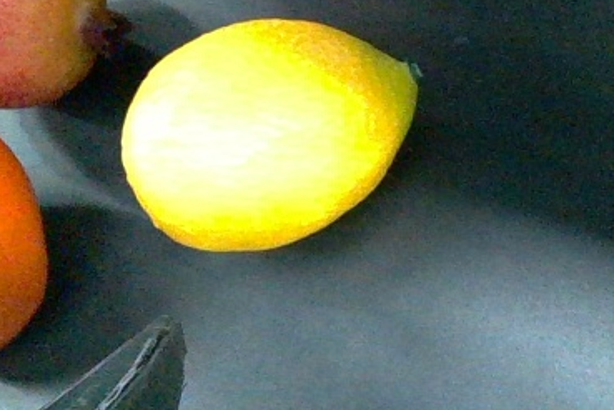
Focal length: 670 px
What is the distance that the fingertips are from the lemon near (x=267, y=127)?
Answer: 0.09 m.
